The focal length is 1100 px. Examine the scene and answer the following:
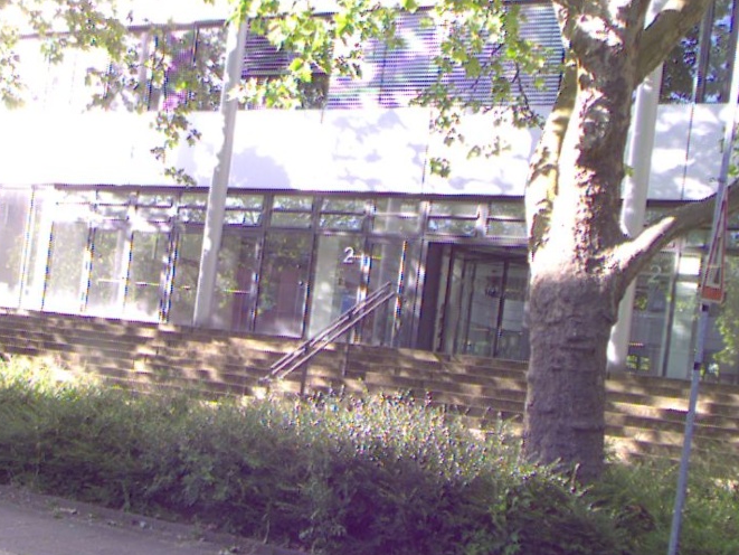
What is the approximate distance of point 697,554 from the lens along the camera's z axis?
26.5 feet

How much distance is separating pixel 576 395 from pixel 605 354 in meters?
0.40

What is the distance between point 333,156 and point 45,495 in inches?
577

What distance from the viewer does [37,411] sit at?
35.9 feet

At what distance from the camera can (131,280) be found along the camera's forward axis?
97.7ft

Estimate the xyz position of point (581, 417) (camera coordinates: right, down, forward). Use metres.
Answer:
(1.63, 1.07, 8.82)

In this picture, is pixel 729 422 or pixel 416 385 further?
pixel 416 385

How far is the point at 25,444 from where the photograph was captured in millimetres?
10406

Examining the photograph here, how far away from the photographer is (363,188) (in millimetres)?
23551

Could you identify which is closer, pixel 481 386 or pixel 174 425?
pixel 174 425

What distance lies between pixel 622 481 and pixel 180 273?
2421 cm

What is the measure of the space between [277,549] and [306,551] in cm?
24

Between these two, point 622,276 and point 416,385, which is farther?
point 416,385

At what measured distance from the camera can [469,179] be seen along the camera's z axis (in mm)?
22612

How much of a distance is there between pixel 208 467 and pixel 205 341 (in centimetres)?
1044

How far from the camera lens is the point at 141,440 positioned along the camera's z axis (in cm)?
1031

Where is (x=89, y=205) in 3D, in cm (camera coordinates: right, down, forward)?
(-691, -172, 2681)

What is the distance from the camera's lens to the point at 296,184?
2422cm

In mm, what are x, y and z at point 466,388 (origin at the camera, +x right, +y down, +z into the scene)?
(1419, 1612, 16753)

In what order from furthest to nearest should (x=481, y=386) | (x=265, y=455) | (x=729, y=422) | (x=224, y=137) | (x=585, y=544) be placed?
1. (x=224, y=137)
2. (x=481, y=386)
3. (x=729, y=422)
4. (x=265, y=455)
5. (x=585, y=544)

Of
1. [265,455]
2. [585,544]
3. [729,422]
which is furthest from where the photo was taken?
[729,422]

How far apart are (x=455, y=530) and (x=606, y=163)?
9.79 feet

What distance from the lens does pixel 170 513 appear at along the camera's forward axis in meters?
9.62
